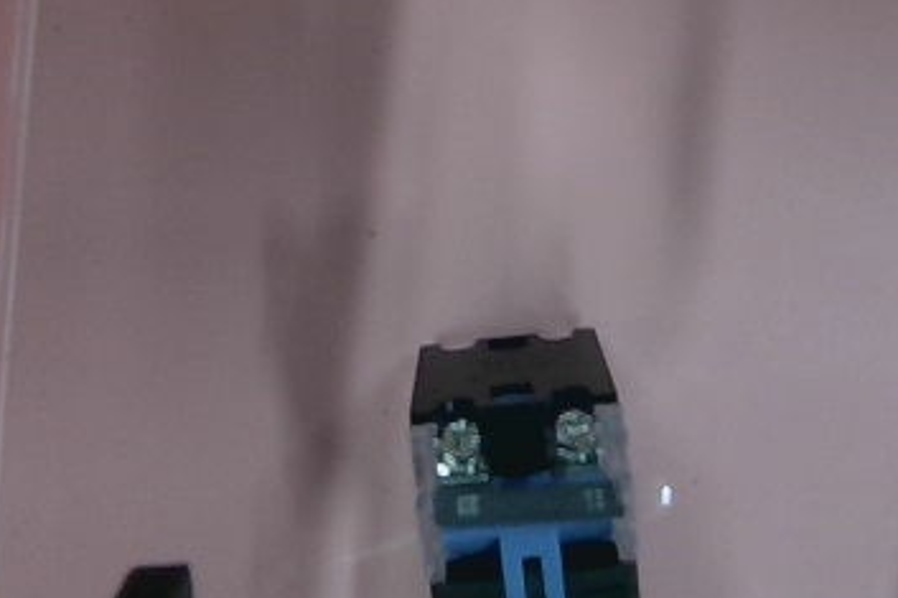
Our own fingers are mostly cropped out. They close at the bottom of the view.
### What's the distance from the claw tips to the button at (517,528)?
0.9 centimetres.

